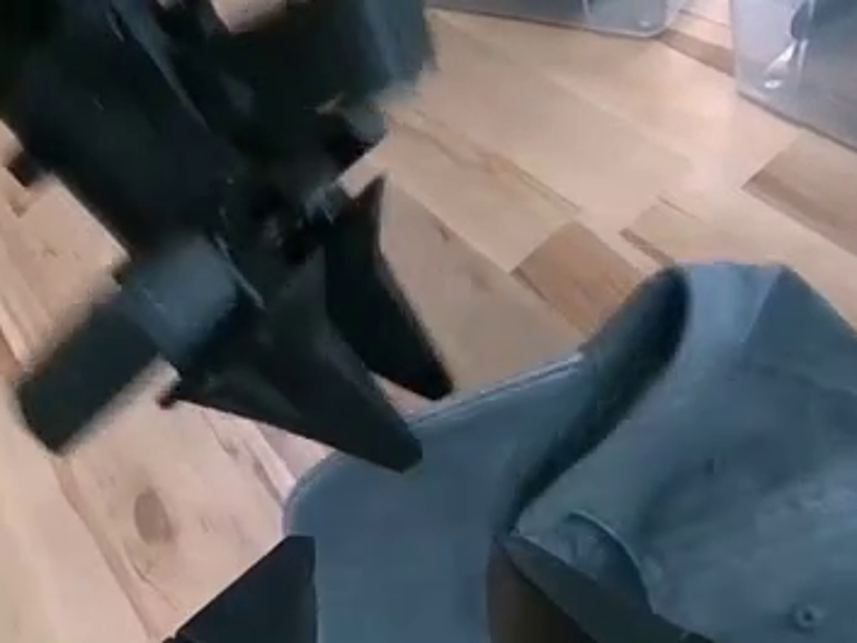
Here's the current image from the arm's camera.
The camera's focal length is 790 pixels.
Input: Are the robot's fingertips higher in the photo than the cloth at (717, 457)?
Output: No.
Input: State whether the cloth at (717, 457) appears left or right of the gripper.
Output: Right.
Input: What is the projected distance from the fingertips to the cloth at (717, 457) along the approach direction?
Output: 0.136 meters.
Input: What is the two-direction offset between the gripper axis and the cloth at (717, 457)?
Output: Right 0.110 meters and down 0.041 meters.
